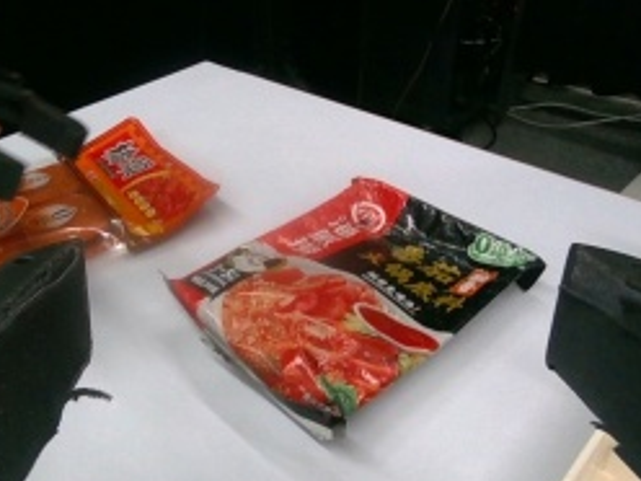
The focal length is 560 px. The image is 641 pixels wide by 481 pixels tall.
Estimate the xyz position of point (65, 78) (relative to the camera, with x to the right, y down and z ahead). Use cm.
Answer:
(-58.1, -36.9, 122.9)

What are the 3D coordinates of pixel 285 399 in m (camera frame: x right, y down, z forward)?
(-0.018, 0.079, 0.279)

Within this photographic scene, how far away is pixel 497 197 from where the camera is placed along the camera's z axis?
0.479m

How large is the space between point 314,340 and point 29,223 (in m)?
0.257

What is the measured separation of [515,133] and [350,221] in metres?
1.681

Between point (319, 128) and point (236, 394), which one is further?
point (319, 128)

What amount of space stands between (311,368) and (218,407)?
0.208 feet

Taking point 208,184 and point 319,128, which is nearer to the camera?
point 208,184

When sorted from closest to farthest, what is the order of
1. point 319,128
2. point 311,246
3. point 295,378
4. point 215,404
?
point 295,378
point 215,404
point 311,246
point 319,128

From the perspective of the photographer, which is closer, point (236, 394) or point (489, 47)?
point (236, 394)

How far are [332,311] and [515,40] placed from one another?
1.508 m

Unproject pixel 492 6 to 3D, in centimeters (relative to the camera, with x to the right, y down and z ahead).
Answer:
(53.2, -73.3, 182.4)

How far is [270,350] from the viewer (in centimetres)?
29.5

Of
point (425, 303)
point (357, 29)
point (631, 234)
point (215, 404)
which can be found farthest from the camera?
point (357, 29)

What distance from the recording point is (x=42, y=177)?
0.466 meters

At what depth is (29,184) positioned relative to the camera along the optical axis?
45.3 centimetres

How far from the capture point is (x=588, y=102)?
2.114 m

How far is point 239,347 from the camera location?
0.983ft

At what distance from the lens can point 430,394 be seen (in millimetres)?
319

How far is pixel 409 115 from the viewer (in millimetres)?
1795

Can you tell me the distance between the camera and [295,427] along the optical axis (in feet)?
0.980

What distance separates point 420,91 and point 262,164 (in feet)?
4.366

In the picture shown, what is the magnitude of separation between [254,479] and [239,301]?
9.6 cm
